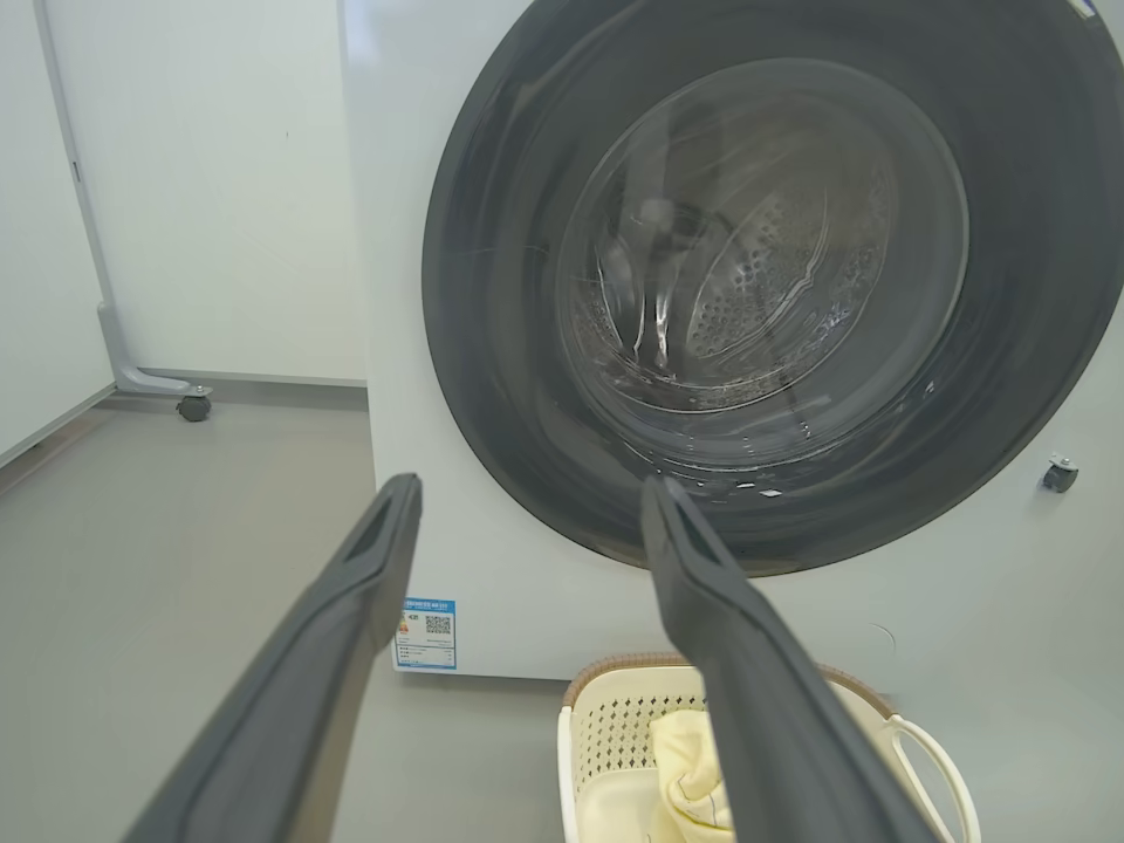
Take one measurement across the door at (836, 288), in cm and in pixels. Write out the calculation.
True size ≈ 47.3 cm
Edge pixels: (423, 288), (1119, 288)
Size in the image = 1119 − 423 = 696 px
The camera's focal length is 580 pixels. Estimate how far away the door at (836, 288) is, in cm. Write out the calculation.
Depth = focal length × true size / size in the image = 580 × 47.3 / 696 = 39.4 cm
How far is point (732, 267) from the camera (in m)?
0.461
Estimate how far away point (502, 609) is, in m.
0.577
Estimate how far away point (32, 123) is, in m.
0.891
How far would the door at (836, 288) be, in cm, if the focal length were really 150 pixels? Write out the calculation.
Depth = focal length × true size / size in the image = 150 × 47.3 / 696 = 10.2 cm
